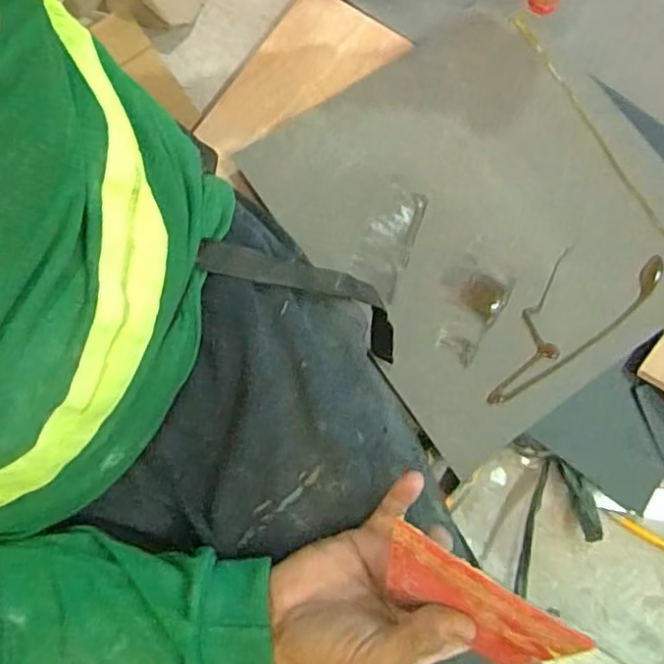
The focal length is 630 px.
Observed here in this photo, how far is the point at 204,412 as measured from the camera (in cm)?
43.6

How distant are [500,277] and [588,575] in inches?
11.37

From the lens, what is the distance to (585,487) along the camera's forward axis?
60.1 centimetres

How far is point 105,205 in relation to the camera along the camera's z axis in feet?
1.07

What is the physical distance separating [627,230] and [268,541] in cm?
45.4

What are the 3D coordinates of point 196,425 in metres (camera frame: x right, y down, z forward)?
(-0.092, 0.063, 0.434)

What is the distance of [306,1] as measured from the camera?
2.193 feet

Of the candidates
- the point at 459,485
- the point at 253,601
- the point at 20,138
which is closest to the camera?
the point at 20,138

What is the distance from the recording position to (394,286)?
0.61 metres

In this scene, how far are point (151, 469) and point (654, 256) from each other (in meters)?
0.51

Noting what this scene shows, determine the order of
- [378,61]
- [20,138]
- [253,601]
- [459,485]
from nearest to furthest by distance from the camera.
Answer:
1. [20,138]
2. [253,601]
3. [459,485]
4. [378,61]

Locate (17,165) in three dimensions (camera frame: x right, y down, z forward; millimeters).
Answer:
(-132, -70, 258)

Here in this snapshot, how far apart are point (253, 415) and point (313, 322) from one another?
0.08 metres

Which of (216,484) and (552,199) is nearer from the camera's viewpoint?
(216,484)

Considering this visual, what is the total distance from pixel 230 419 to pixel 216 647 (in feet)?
0.46

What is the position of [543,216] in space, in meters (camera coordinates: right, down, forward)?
(0.212, -0.116, 0.625)

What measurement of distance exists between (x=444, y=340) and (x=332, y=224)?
0.513 ft

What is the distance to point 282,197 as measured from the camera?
0.61 metres

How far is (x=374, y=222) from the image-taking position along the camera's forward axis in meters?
0.62

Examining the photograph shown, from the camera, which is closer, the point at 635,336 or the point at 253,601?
the point at 253,601

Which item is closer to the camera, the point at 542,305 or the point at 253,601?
the point at 253,601

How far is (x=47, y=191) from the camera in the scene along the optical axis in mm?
278

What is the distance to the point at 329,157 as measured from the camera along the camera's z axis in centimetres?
62.4
